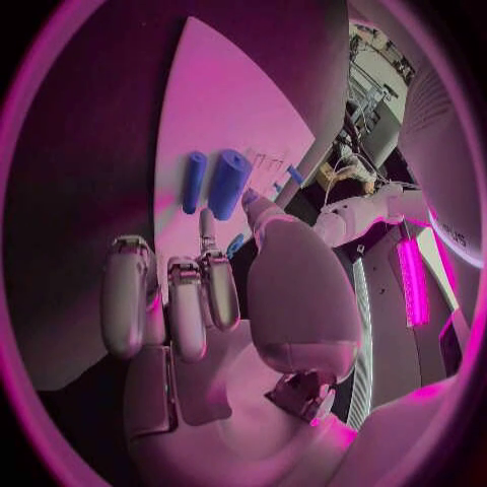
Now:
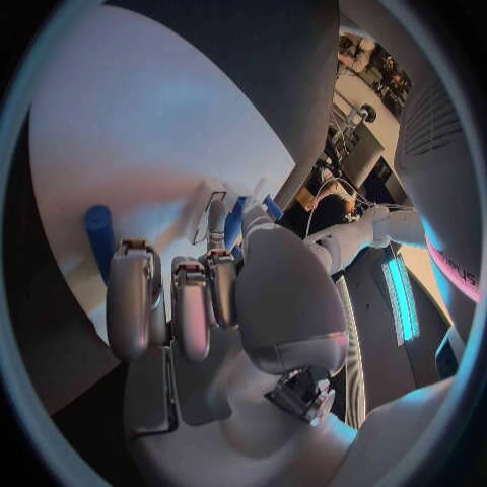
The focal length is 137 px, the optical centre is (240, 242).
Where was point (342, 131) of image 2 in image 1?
[362, 108]
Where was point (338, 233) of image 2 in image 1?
[354, 205]
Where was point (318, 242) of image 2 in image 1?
[334, 212]
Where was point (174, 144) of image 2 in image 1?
[235, 118]
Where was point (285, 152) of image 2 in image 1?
[305, 127]
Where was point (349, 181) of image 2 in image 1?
[369, 159]
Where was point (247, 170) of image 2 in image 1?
[276, 140]
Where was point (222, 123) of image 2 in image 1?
[263, 105]
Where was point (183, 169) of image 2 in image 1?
[237, 135]
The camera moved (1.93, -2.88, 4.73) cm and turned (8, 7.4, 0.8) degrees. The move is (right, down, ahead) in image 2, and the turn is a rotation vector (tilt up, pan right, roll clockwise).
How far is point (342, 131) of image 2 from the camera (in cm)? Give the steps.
Match in image 1: (362, 108)
Lens distortion: too large to triangulate
Depth ≈ 98.7 cm
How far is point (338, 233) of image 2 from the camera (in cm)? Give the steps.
Match in image 1: (354, 205)
Lens distortion: too large to triangulate
Depth ≈ 34.7 cm
